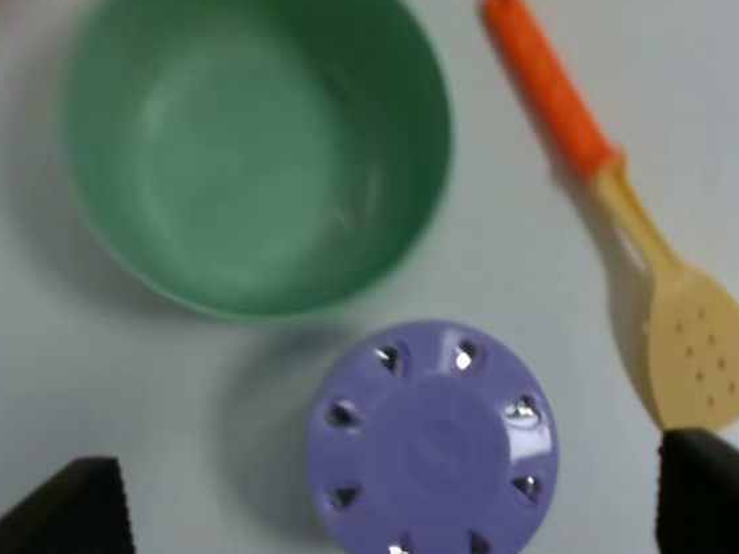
Q: Please estimate how far pixel (711, 101) lies from the lavender-lidded container at (431, 452). Tell me briefly.
A: Straight-line distance, pixel (711, 101) to the lavender-lidded container at (431, 452): 18.1 cm.
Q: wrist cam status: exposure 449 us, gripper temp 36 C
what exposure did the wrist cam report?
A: The wrist cam reported an exposure of 449 us.
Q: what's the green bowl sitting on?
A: A pale, whitish surface
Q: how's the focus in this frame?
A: Soft and a bit blurry
Q: Distance of pixel (439, 360) from the lens? Answer in a sentence.
A: The camera is separated from pixel (439, 360) by 22.5 cm.
Q: When you look at this photo, can you tell me which of the two, the lavender-lidded container at (431, 452) or pixel (711, 101), is positioned farther away from the camera that took it? Answer in a sentence.
A: Of the lavender-lidded container at (431, 452) and pixel (711, 101), the one sitting further away is pixel (711, 101).
Q: Let me know the depth of pixel (196, 489). Answer in a sentence.
A: The depth of pixel (196, 489) is 27.1 cm.
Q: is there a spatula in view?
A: Yes, there's a toy-looking spatula on the right side.
